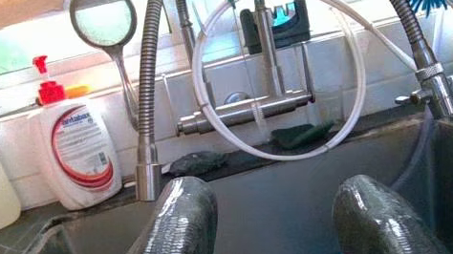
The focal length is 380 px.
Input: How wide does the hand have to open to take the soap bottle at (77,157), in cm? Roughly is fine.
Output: Roughly 9 cm.
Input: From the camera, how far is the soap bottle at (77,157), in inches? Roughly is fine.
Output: Its depth is about 18 in.
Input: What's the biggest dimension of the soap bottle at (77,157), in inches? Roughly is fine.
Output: I'd put the soap bottle at (77,157) at 6 in.
